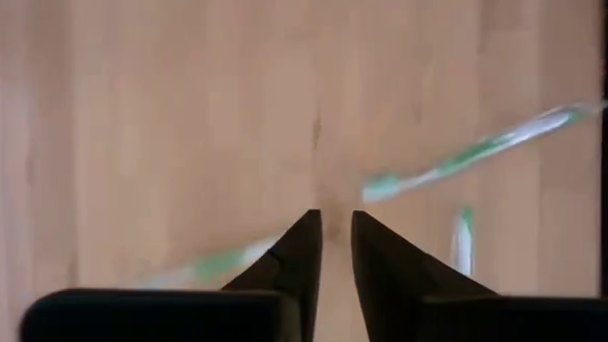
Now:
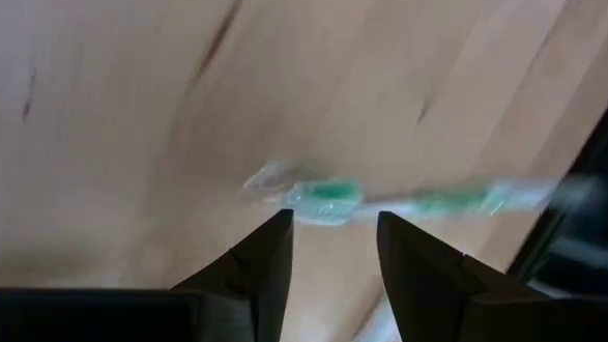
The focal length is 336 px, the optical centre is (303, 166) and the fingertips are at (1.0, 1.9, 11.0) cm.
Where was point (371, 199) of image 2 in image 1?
[411, 175]
